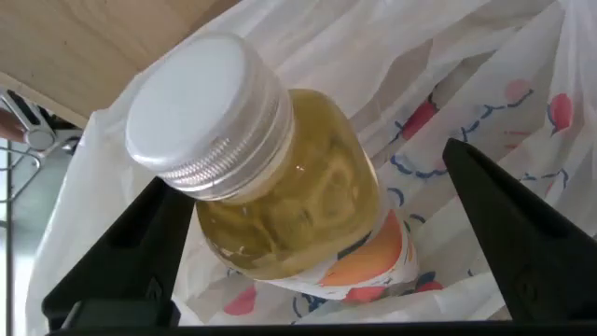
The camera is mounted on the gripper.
<question>What distance is the bag at pixel (485, 111) from the camera at?
A) 0.090 m
B) 0.193 m</question>
<answer>B</answer>
<question>I'd like to know the distance between the bag at pixel (485, 111) and pixel (212, 305).
A) 0.644 m
B) 1.085 m
C) 0.382 m
D) 0.227 m</question>
<answer>D</answer>
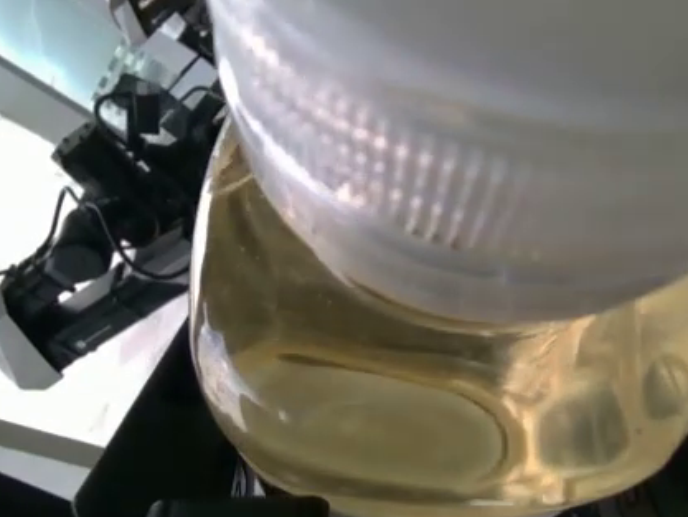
<question>What distance is pixel (56, 111) from the camera at?
A) 0.650 m
B) 2.727 m
C) 1.332 m
D) 5.585 m</question>
<answer>B</answer>
<question>I'd like to know the distance between pixel (56, 111) and pixel (14, 118).
A) 0.209 m
B) 0.112 m</question>
<answer>A</answer>
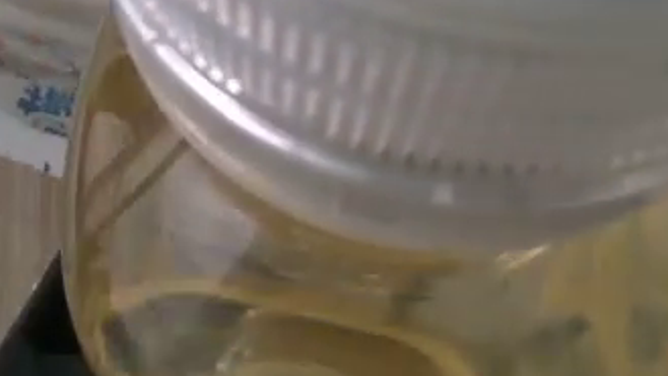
<question>What distance is pixel (35, 261) from the camera at?
A) 0.033 m
B) 0.069 m
C) 0.143 m
D) 0.300 m</question>
<answer>D</answer>
<question>I'd like to know the distance between pixel (33, 267) and pixel (7, 163).
A) 0.067 m
B) 0.038 m</question>
<answer>A</answer>
